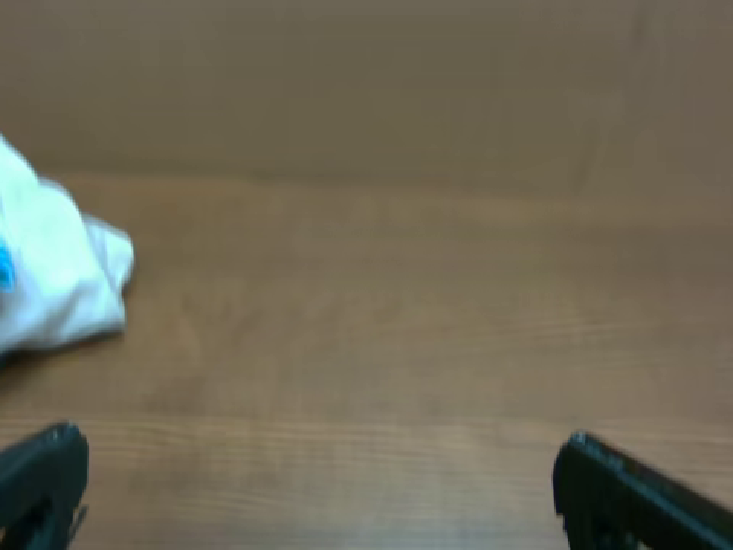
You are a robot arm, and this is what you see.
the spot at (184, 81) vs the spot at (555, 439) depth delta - 21 cm.
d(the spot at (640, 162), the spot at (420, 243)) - 33 cm.
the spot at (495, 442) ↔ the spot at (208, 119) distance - 47 cm.
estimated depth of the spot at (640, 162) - 65 cm.
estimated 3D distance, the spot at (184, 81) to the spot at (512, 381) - 46 cm.
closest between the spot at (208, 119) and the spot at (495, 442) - The spot at (495, 442).
